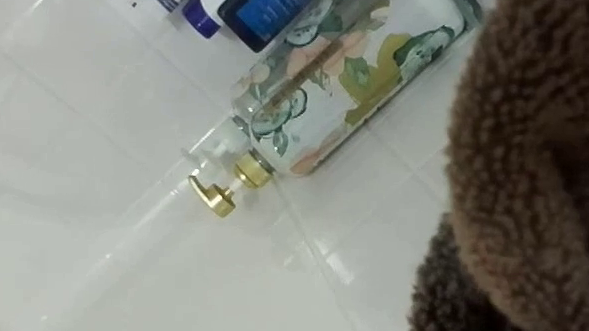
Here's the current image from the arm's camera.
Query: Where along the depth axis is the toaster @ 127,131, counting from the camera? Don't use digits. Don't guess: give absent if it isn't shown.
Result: absent
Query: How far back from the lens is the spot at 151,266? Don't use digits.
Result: thirty-four inches
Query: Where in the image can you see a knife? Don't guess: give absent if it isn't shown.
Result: absent
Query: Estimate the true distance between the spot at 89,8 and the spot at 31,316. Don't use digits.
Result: fifteen inches
